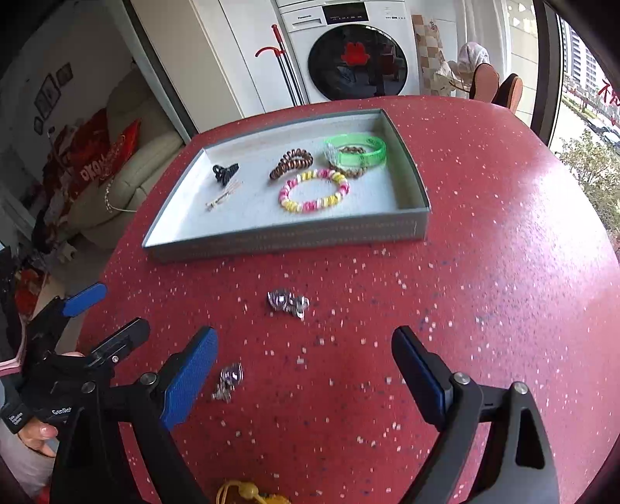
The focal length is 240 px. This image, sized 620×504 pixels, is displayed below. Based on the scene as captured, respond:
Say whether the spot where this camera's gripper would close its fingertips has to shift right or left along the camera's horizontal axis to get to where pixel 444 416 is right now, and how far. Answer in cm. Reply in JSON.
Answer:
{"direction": "right", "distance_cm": 4.6}

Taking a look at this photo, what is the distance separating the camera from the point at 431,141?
0.853 ft

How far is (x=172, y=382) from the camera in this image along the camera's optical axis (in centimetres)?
6.8

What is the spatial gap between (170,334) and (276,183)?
8.03 inches

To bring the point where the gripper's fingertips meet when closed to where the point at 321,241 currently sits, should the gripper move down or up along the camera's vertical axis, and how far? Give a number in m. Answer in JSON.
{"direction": "up", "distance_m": 0.056}

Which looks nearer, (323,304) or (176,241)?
(323,304)

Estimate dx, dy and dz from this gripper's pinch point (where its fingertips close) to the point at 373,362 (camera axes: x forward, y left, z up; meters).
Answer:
(0.016, -0.046, -0.029)

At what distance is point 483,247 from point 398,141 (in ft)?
0.466

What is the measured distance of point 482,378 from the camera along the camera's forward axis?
11.4cm

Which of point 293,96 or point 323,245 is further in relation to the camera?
point 293,96

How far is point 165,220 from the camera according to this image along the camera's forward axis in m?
0.268

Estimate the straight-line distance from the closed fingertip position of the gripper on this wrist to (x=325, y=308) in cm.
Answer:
5.0

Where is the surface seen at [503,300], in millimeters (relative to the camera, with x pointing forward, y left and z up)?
(136, -156, -28)

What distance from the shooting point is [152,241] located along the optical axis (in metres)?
0.243

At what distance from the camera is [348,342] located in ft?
0.516

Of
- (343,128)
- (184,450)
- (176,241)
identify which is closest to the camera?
(184,450)

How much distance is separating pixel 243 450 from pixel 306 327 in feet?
0.352

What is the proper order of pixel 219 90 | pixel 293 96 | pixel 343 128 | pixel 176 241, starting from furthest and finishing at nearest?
1. pixel 293 96
2. pixel 219 90
3. pixel 343 128
4. pixel 176 241

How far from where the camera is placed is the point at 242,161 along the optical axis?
1.092 ft

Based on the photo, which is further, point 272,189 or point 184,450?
point 272,189

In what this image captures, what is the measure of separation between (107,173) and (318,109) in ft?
4.616

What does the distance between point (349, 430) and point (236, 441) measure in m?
0.082

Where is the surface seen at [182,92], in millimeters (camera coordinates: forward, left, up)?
(783, 562, 802)

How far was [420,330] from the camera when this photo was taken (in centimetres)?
14.8

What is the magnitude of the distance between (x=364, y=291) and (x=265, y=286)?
0.269 ft

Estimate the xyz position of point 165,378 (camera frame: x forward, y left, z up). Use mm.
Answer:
(70, 51, -42)

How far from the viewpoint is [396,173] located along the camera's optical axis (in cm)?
22.9
